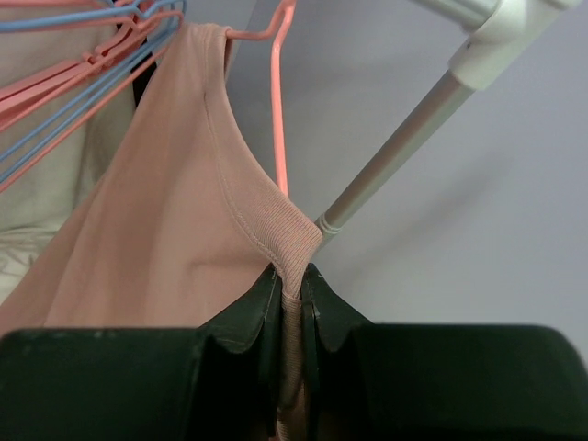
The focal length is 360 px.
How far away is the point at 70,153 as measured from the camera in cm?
37.2

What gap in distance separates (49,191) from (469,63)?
0.419m

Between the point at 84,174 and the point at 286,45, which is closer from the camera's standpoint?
the point at 84,174

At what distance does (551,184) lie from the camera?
296 millimetres

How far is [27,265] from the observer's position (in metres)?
0.380

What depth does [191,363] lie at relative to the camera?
0.038 m

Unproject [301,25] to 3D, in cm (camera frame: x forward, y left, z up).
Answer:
(46.2, -1.4, 24.9)

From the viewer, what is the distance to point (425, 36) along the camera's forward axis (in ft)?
1.128

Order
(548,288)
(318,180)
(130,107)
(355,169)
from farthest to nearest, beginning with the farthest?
(318,180), (355,169), (130,107), (548,288)

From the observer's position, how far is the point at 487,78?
182mm

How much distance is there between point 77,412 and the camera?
3.0 centimetres

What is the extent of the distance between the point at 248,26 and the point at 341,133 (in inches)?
9.46

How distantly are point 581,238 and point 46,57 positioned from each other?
0.438 meters

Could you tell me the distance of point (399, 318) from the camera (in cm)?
46.1

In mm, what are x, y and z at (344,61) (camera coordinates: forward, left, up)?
(425, -63, 186)

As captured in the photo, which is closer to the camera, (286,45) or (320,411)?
(320,411)

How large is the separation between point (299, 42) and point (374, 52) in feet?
0.413

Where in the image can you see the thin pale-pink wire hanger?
(278,119)
